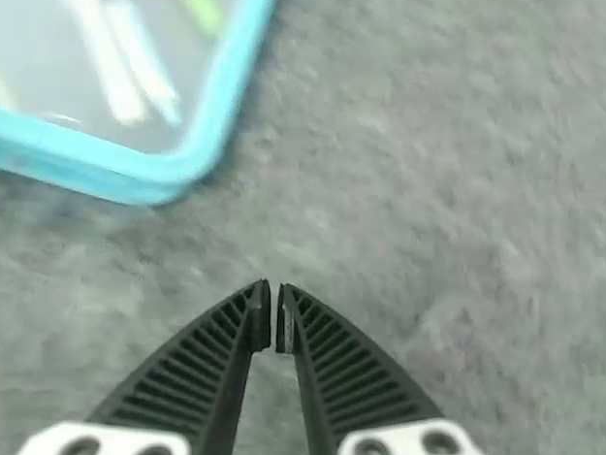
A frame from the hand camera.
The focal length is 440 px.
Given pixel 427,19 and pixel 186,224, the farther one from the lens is pixel 427,19.
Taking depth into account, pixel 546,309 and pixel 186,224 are 0.161 m apart.
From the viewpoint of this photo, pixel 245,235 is 0.177 m away.
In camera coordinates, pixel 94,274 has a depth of 0.160 m.
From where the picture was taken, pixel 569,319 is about 0.195 m away.
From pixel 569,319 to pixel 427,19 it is 0.174 m.
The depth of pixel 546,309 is 0.194 m.
